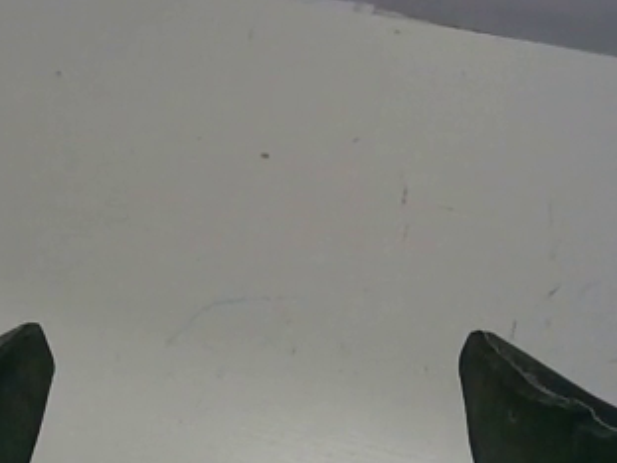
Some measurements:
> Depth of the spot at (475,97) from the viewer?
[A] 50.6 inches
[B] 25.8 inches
B
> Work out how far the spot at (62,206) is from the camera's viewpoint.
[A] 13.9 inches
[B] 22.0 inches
B
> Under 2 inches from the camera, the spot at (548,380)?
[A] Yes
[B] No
B
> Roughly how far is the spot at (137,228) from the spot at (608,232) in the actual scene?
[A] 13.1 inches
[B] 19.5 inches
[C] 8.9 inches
A
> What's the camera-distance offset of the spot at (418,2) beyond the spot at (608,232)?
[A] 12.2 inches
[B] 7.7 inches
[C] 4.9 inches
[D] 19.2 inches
B
